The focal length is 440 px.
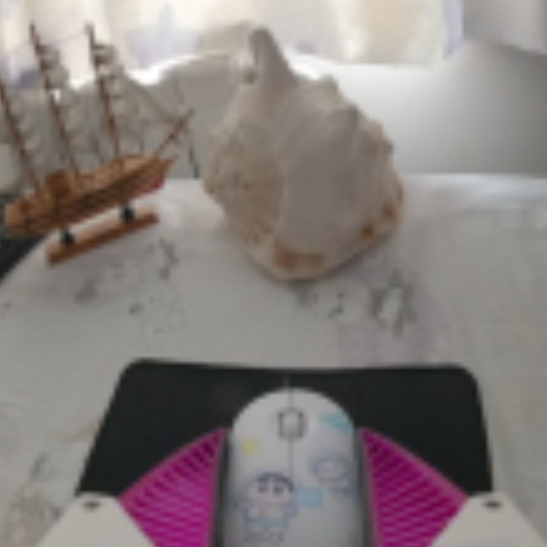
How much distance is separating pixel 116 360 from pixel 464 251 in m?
0.312

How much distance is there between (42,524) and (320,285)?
0.282 meters

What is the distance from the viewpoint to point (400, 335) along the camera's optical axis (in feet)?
1.004

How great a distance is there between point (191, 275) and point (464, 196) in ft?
0.991

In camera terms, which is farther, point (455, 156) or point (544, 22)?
point (455, 156)

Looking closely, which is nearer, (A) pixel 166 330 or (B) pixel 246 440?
(B) pixel 246 440

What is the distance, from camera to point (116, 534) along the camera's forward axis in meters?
0.083

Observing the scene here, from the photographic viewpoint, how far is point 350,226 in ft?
1.185

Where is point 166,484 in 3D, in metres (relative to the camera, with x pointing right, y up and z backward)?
(-0.031, -0.059, -0.110)

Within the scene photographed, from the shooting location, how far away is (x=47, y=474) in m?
0.239

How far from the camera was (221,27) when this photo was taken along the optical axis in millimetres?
607

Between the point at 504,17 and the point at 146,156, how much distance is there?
0.536 metres

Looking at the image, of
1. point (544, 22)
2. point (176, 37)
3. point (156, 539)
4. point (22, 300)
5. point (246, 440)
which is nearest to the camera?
point (156, 539)

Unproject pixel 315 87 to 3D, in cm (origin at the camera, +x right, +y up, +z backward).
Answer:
(3.4, 15.6, -34.0)

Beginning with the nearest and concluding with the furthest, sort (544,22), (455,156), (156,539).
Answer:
(156,539) → (544,22) → (455,156)

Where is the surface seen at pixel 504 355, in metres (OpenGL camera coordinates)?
(0.165, -0.060, -0.277)

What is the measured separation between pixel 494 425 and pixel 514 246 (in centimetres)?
20.0

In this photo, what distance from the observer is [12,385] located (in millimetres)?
300

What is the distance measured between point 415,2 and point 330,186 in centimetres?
30.3

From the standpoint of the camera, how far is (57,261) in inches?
16.69

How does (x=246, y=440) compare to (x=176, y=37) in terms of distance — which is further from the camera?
(x=176, y=37)

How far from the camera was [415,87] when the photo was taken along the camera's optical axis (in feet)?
2.065

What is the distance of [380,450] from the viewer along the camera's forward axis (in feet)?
0.428
